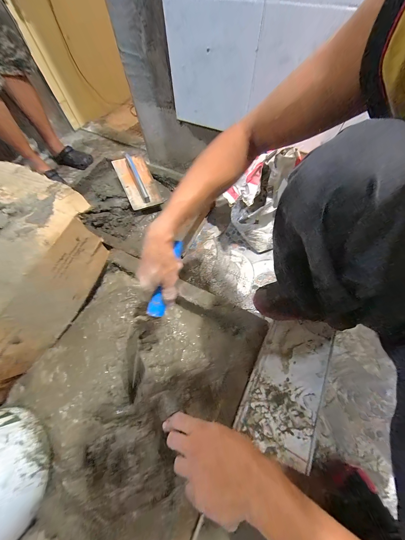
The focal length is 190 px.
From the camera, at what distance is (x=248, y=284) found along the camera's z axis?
733 mm

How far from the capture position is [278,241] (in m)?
0.269

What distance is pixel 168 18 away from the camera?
0.526 metres

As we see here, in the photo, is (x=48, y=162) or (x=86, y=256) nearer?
(x=86, y=256)

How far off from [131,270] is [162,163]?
68.6cm

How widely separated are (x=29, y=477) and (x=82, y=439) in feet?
0.299

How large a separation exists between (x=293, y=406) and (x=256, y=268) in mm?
464

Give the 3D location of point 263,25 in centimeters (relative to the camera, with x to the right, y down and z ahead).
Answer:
(15.7, -63.1, 48.1)

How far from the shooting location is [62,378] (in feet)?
1.568

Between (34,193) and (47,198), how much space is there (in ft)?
0.173

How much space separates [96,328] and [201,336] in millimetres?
309

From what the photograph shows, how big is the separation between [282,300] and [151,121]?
88.1 cm

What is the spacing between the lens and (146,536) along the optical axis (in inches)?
14.97

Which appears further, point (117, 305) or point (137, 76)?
point (137, 76)

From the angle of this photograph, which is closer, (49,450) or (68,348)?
(49,450)

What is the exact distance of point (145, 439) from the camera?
43.7 centimetres

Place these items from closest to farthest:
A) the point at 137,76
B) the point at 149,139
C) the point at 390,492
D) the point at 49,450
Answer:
the point at 49,450 < the point at 390,492 < the point at 137,76 < the point at 149,139

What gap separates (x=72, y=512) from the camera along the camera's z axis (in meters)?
0.391

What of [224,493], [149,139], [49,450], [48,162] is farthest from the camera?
[48,162]

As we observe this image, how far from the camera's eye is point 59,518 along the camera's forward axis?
1.247ft

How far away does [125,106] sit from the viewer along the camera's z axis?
3.917 ft

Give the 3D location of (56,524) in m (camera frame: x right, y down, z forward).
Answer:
(-0.293, 0.512, 0.374)

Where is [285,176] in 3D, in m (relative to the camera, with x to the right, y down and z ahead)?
(0.233, -0.263, 0.520)
